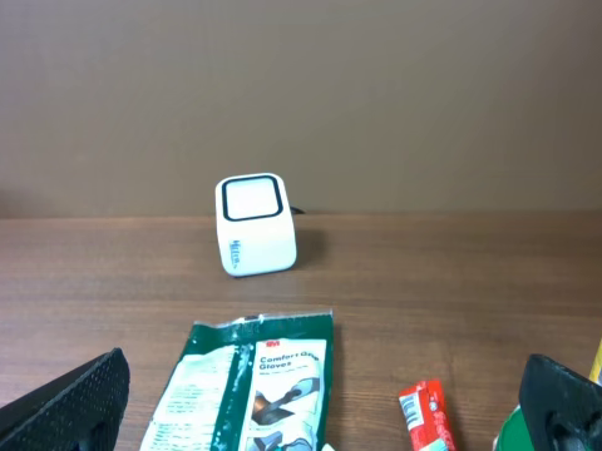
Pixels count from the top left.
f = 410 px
Question: Checking: how far is the point at (296, 417) from my camera right now?
Answer: 27.8 cm

Question: If I drew a straight line from the point at (474, 292) to the point at (85, 405), how long would it be?
Answer: 40.8 cm

Question: Range to the point at (474, 292)?
Answer: 41.9 cm

Question: What distance separates the point at (68, 63) from the camera?
Answer: 59.0 cm

Question: Distance of the point at (126, 160) from the lens?
Answer: 64.9 cm

